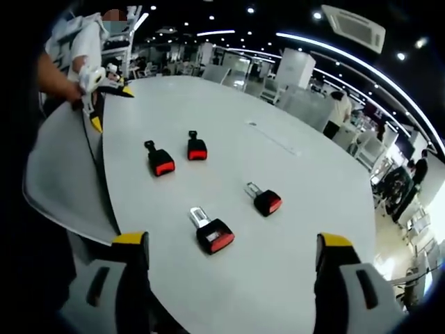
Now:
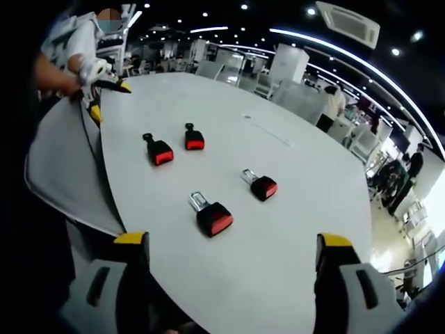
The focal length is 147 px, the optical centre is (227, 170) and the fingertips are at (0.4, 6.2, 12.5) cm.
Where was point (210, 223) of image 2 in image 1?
[210, 240]
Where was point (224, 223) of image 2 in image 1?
[225, 240]
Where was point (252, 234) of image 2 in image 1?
[254, 252]
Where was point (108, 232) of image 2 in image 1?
[108, 243]
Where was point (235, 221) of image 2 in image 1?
[236, 238]
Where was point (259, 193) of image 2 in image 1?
[263, 208]
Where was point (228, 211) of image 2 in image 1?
[229, 229]
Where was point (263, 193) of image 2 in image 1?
[266, 209]
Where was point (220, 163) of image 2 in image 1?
[223, 175]
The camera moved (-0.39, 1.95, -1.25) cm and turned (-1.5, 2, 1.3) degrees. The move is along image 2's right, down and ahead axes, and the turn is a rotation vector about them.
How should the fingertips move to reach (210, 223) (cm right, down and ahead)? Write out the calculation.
Match in image 1: (210, 240)
Lens distortion: too large to triangulate
Estimated depth ≈ 21.7 cm
Right of the camera ≈ -2.7 cm
Down from the camera ≈ 8.2 cm
From the fingertips = (right, down, depth) - fingertips = (-2.7, 8.2, 21.7) - (0.4, 6.2, 12.5) = (-3.1, 2.0, 9.2) cm
Is that point where the fingertips would close? no
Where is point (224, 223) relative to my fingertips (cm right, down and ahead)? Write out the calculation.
Match in image 1: (225, 240)
Lens distortion: too large to triangulate
Estimated depth ≈ 22.8 cm
Right of the camera ≈ -0.5 cm
Down from the camera ≈ 8.5 cm
From the fingertips = (right, down, depth) - fingertips = (-0.5, 8.5, 22.8) - (0.4, 6.2, 12.5) = (-0.9, 2.3, 10.3) cm
Is that point where the fingertips would close? no
